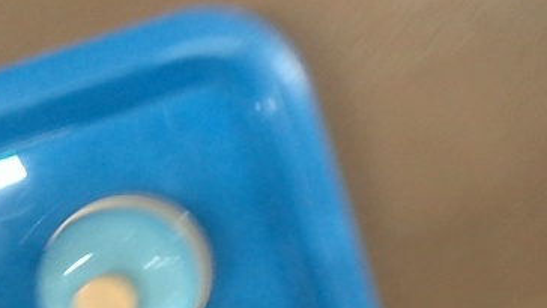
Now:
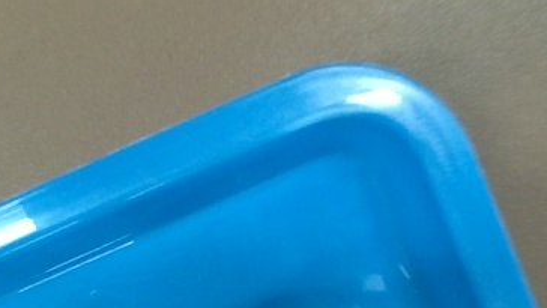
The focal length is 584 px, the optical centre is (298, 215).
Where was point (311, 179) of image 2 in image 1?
[190, 103]
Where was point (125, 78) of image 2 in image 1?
[41, 1]
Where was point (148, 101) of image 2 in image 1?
[59, 23]
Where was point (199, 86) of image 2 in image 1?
[103, 15]
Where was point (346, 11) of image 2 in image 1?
out of view
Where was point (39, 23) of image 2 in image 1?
out of view
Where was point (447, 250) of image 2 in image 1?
[284, 168]
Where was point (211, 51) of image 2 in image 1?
out of view
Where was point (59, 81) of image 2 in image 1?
out of view
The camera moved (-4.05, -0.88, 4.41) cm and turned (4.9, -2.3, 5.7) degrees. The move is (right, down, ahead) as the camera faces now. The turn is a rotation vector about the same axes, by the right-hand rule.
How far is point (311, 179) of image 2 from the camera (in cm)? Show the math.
In image 1: (190, 103)
Lens distortion: small
With the camera's turn undone = (190, 103) rotated by (-4.9, 2.3, -5.7) degrees = (207, 164)
Shift in x = 207 - 311 = -104 px
Pixels from centre = 207 - 298 = -91 px
Depth = (focal length · move right - pixels from centre · move ahead) / shift = (584 · (-4.05) - (-91) · 4.41) / (-104) = (-2365.2 - (-401.31)) / (-104) = -1963.89 / (-104) = 18.9 cm
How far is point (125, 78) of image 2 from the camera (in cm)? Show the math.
In image 1: (41, 1)
Lens distortion: small
With the camera's turn undone = (41, 1) rotated by (-4.9, 2.3, -5.7) degrees = (58, 83)
Shift in x = 58 - 125 = -67 px
Pixels from centre = 58 - 298 = -240 px
Depth = (focal length · move right - pixels from centre · move ahead) / shift = (584 · (-4.05) - (-240) · 4.41) / (-67) = (-2365.2 - (-1058.4)) / (-67) = -1306.8 / (-67) = 19.5 cm
